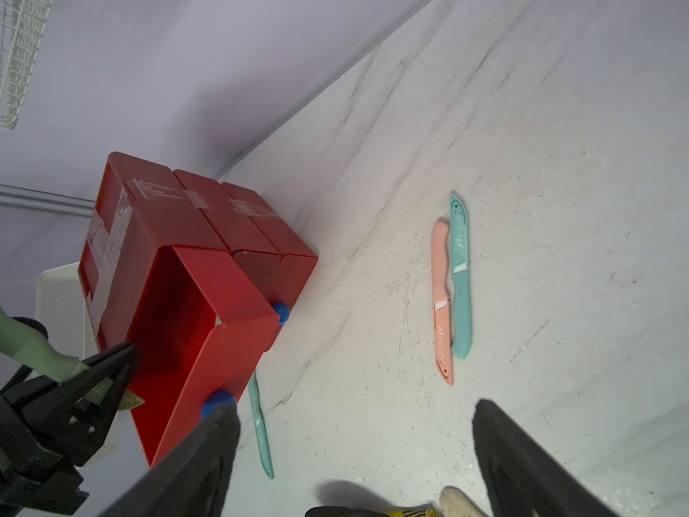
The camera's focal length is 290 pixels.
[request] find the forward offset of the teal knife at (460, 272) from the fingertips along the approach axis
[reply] Something like 0.218 metres.
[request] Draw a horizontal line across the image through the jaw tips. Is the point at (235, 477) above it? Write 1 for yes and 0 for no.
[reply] 0.
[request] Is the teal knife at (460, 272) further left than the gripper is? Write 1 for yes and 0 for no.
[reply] 0
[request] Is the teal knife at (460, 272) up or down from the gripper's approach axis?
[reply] It's down in the gripper's frame.
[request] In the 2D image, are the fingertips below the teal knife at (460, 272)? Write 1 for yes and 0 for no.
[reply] 1.
